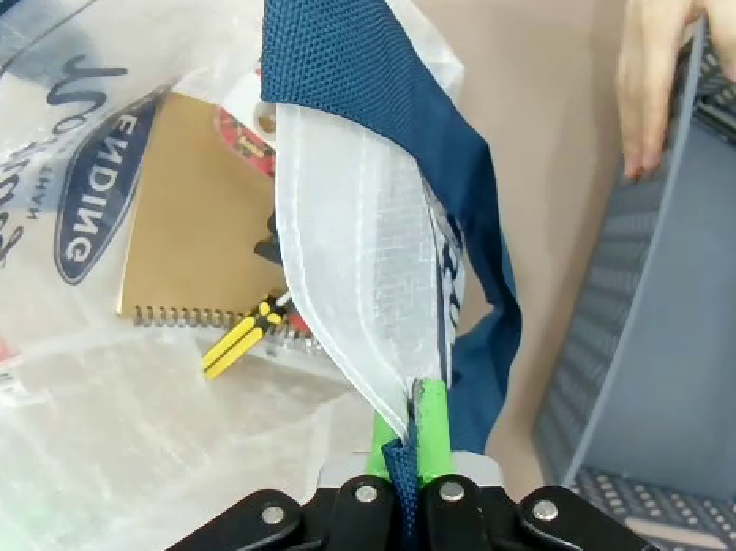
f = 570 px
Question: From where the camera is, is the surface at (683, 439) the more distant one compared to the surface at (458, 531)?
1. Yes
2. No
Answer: 1. Yes

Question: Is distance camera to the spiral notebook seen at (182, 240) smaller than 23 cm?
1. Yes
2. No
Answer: 2. No

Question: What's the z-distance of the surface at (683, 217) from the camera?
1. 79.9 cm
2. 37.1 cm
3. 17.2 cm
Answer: 2. 37.1 cm

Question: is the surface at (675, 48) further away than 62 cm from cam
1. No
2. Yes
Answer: 1. No

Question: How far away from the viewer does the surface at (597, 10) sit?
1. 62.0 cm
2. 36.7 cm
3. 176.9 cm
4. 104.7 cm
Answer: 2. 36.7 cm

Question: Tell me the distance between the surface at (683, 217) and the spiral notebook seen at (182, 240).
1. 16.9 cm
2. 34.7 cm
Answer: 2. 34.7 cm

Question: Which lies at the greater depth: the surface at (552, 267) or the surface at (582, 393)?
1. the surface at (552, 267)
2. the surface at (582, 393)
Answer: 1. the surface at (552, 267)

